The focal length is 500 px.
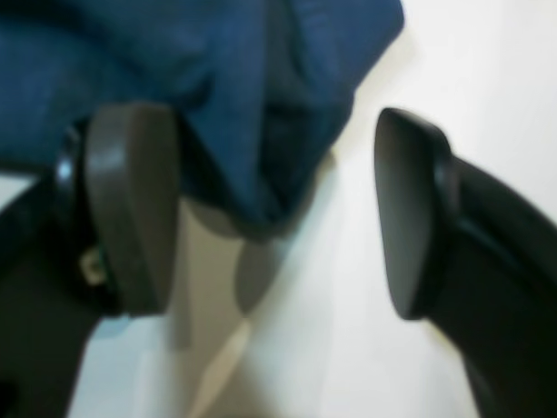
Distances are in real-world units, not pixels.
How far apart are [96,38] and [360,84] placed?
0.065 meters

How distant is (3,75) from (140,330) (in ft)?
0.214

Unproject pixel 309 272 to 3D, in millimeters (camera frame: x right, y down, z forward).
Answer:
(8, 16, 131)

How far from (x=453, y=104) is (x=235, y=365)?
91 millimetres

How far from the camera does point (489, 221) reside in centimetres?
7.6

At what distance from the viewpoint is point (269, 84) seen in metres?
0.104

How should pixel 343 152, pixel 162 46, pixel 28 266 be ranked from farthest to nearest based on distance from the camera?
1. pixel 343 152
2. pixel 162 46
3. pixel 28 266

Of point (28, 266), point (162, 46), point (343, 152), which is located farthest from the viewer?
point (343, 152)

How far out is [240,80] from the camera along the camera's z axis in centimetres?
10.0

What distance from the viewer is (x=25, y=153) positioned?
0.329 ft

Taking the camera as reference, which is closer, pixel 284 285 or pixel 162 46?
pixel 162 46

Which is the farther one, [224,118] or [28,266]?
[224,118]

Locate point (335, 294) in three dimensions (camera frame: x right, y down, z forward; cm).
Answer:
(1.5, 2.3, 13.4)

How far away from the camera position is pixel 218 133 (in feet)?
0.335

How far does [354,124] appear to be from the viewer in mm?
129

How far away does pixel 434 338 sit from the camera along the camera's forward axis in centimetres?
14.3

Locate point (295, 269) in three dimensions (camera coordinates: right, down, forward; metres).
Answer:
(0.004, 0.015, 0.130)

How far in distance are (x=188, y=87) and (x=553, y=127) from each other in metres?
0.107

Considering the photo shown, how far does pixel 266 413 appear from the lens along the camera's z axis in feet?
0.438

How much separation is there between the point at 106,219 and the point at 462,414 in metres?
0.121

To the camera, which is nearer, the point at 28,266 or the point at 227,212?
the point at 28,266

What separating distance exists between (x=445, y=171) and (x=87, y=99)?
0.238 feet

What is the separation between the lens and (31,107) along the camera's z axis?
0.100 metres
